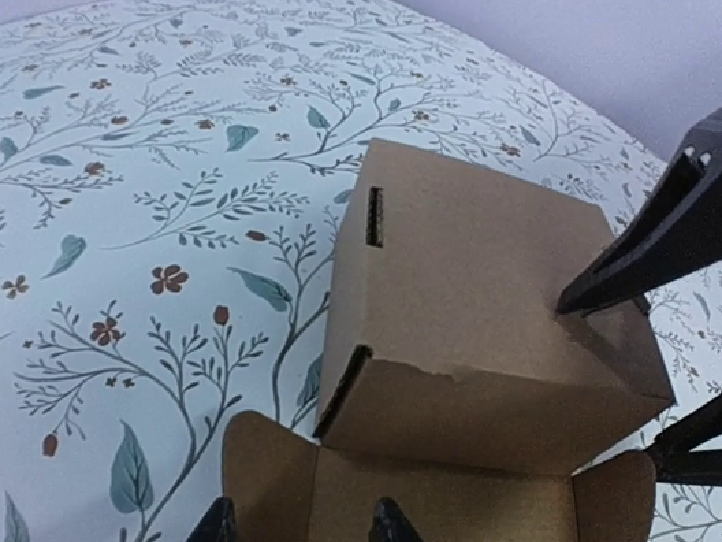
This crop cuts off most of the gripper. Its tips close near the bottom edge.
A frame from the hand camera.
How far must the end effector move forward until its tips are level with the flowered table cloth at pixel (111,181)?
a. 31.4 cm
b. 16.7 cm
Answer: b
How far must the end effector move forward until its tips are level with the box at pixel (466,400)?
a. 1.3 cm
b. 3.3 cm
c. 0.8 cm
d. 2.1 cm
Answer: b
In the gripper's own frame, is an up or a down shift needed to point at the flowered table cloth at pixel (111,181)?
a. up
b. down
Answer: a
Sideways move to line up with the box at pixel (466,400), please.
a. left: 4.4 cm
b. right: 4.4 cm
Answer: b
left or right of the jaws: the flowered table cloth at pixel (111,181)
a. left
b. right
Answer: a
